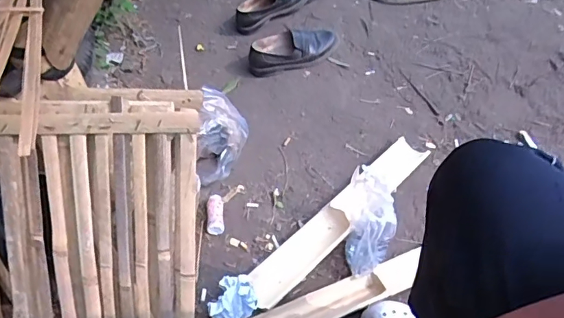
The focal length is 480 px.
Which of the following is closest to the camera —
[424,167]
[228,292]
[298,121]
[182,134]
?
[182,134]

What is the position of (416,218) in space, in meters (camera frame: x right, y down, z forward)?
(0.289, 0.127, 1.028)

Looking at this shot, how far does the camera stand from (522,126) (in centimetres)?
119.9

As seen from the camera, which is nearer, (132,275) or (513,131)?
(132,275)

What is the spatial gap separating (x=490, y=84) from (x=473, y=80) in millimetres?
45

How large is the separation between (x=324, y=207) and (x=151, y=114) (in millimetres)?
466

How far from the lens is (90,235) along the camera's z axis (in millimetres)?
729

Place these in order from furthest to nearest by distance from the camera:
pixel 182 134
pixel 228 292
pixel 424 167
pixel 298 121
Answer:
pixel 298 121, pixel 424 167, pixel 228 292, pixel 182 134

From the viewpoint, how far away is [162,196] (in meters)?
0.723

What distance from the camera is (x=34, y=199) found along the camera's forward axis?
0.718 meters

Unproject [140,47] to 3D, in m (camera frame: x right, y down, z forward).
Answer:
(-0.429, -0.337, 1.429)

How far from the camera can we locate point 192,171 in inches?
27.37

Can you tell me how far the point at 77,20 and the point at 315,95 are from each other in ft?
2.407

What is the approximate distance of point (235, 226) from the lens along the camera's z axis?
1.026m

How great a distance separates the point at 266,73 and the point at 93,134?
70.7cm

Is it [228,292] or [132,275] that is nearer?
[132,275]

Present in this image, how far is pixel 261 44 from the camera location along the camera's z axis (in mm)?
1314

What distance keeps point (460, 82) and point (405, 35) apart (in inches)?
9.84

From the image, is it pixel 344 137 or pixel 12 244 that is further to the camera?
pixel 344 137

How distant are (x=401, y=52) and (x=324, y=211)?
2.062 ft

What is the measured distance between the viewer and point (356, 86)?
1318mm

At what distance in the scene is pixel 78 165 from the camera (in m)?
0.708

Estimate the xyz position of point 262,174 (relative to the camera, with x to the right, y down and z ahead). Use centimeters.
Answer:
(-4.6, 3.6, 112.3)
